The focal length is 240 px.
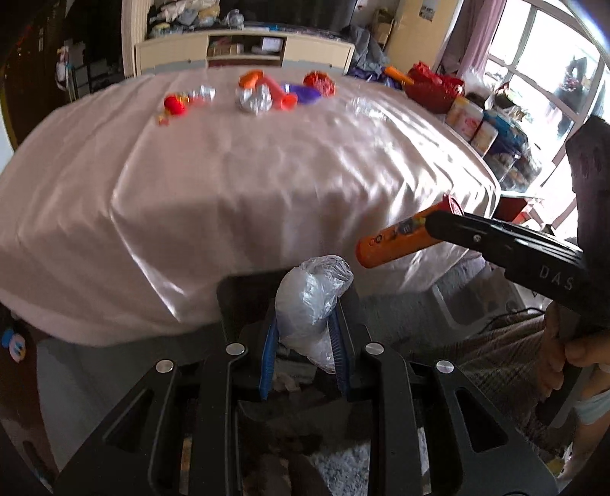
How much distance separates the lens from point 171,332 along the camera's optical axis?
1.058 ft

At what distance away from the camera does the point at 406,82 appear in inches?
20.04

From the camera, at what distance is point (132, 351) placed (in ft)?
1.213

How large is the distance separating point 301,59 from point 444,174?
1500 mm

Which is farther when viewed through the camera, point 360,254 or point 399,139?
point 399,139

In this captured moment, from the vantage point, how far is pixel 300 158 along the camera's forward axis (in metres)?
0.234

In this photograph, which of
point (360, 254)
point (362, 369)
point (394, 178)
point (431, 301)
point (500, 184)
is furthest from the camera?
point (431, 301)

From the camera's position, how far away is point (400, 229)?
16.6 cm

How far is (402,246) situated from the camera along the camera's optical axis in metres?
0.166

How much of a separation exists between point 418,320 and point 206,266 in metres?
0.566

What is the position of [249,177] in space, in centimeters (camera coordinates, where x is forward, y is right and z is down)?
(20.1, -5.0, -6.2)

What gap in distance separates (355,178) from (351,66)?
170.6cm

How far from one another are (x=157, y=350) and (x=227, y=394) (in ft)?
1.580

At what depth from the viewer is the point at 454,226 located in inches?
4.86

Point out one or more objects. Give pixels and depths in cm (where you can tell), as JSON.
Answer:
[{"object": "orange bottle", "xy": [400, 239], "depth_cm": 16.5}, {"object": "crumpled clear plastic bag", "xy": [311, 294]}]

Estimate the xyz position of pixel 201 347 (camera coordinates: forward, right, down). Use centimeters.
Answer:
(42.5, -21.8, 21.3)

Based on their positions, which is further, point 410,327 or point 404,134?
point 410,327

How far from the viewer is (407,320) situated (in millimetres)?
573
